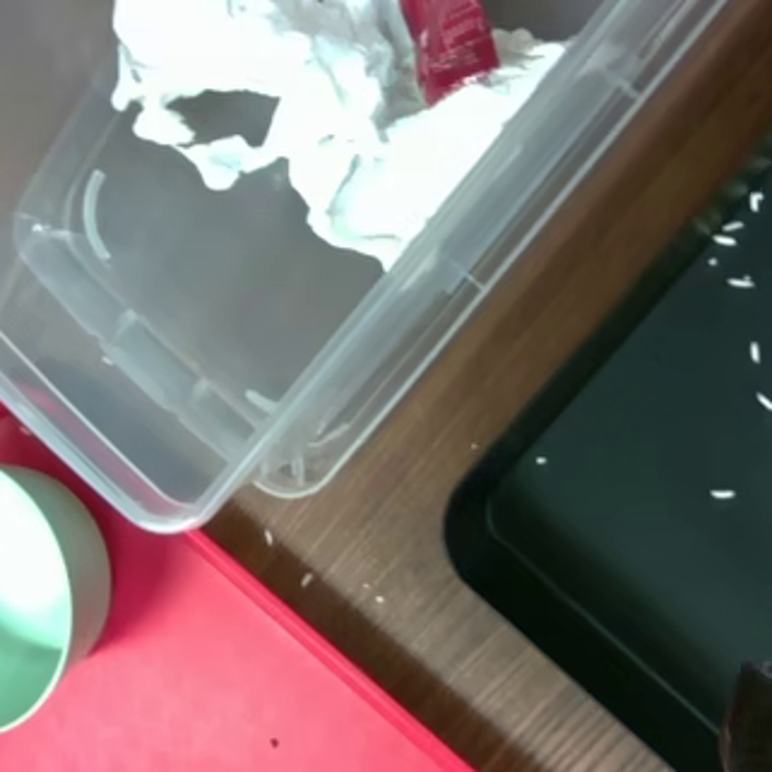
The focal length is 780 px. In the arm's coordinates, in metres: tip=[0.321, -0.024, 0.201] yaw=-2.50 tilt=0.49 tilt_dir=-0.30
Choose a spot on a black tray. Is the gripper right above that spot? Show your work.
Black tray: at (662, 583)
Spot straight below the gripper: (519, 486)
Offset right in the image ≈ 0.051 m
Offset up in the image ≈ -0.033 m
Image right, in the arm's axes = (cos(yaw), sin(yaw)) = (cos(-2.50), sin(-2.50)) = (-0.801, -0.598)
Image up, in the arm's axes = (-sin(yaw), cos(yaw)) = (0.598, -0.801)
Move = offset right × image right + offset up × image up = 0.051 × (-0.801, -0.598) + (-0.033) × (0.598, -0.801) = (-0.061, -0.004) m
New position = tip + move = (0.321, -0.024) + (-0.061, -0.004) = (0.260, -0.028) m
Distance to move = √((-0.061)² + (-0.004)²) = 0.061 m
Lined up (within 0.02 m)? 0.061 ≥ 0.02, so no
